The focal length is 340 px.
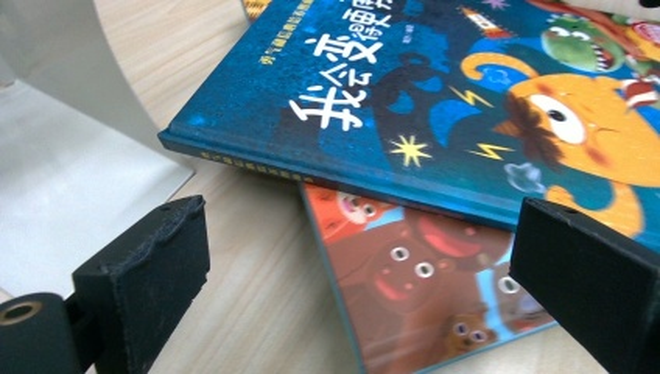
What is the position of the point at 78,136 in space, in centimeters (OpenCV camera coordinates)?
(-13.6, -2.8, 18.2)

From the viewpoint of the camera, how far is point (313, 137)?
14.4cm

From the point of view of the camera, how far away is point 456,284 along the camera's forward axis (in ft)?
0.377

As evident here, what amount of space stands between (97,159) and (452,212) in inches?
6.87

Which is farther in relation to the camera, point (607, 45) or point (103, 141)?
point (607, 45)

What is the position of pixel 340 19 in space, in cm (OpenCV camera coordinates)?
(0.6, -10.5, 21.1)

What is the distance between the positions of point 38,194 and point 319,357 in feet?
0.496

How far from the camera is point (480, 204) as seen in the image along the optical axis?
129 mm

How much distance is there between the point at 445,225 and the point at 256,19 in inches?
6.53

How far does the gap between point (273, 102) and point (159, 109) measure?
9.0 cm

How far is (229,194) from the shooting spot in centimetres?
17.1

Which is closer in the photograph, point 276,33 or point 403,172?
point 403,172

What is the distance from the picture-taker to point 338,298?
4.37 inches

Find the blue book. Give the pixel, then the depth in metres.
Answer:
[405,100], 0.164 metres

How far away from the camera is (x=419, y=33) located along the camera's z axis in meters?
0.207

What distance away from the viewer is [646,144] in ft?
0.517

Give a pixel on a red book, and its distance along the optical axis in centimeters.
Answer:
[421,287], 11.3 centimeters

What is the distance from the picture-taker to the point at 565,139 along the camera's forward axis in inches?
6.12

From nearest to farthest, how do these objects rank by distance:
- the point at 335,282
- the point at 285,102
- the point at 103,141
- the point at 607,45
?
the point at 335,282, the point at 285,102, the point at 103,141, the point at 607,45
